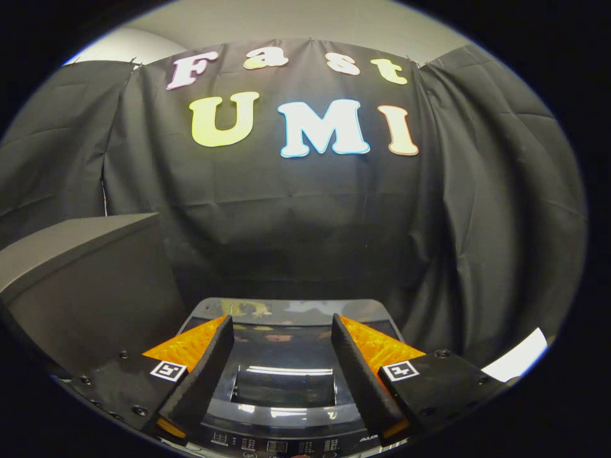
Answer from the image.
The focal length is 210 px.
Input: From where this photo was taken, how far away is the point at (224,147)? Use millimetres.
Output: 762mm.
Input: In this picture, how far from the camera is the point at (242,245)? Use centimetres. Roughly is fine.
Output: 82cm.
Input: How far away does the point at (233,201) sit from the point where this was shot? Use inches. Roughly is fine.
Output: 31in.
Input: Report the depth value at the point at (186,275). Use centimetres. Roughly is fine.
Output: 83cm.
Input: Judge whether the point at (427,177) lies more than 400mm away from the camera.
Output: Yes.
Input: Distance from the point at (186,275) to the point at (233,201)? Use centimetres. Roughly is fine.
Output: 46cm.
